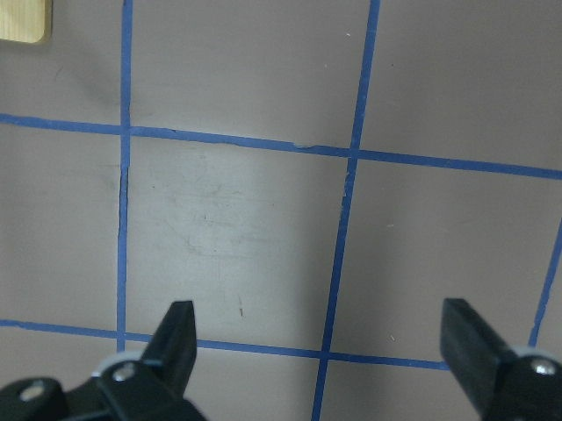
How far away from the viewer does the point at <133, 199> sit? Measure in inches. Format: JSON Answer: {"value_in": 17.5}
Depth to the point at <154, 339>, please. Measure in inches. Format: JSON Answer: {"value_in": 4.6}
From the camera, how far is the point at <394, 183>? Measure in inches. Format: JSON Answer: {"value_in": 17.3}
